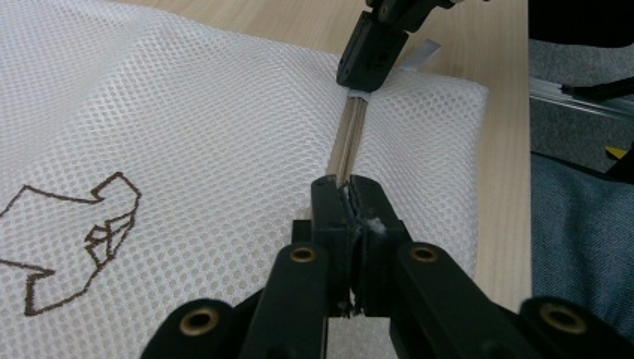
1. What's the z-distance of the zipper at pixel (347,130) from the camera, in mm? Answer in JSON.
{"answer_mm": 178}
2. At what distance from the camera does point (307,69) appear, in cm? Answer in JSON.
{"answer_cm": 20.0}
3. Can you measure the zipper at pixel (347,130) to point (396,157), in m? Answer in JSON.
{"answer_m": 0.031}
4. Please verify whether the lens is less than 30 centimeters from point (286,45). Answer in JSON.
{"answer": true}
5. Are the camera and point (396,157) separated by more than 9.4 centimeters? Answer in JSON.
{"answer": true}
